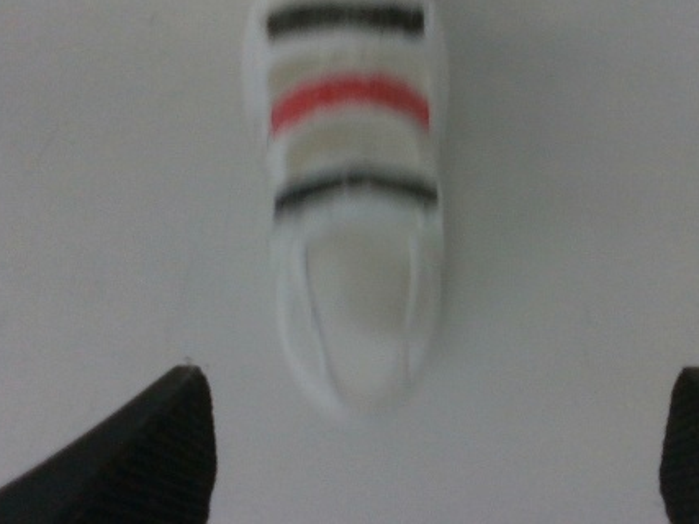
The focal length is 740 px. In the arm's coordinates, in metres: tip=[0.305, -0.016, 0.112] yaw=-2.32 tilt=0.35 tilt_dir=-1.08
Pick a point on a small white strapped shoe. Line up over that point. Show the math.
Small white strapped shoe: at (349, 180)
Where the gripper would land: (389, 357)
Error right in the picture ≈ -0.010 m
Error up in the picture ≈ 0.044 m
Picture right, in the arm's axes = (cos(yaw), sin(yaw)) = (cos(-2.32), sin(-2.32)) = (-0.681, -0.732)
Picture up, in the arm's axes = (-sin(yaw), cos(yaw)) = (0.732, -0.681)
Move = error right × picture right + error up × picture up = -0.010 × (-0.681, -0.732) + 0.044 × (0.732, -0.681) = (0.039, -0.023) m
Goal = tip + move = (0.305, -0.016) + (0.039, -0.023) = (0.344, -0.039) m
Length of the move = √(0.039² + (-0.023)²) = 0.045 m
Lined up to begin with (within 0.02 m)? 0.045 ≥ 0.02, so no
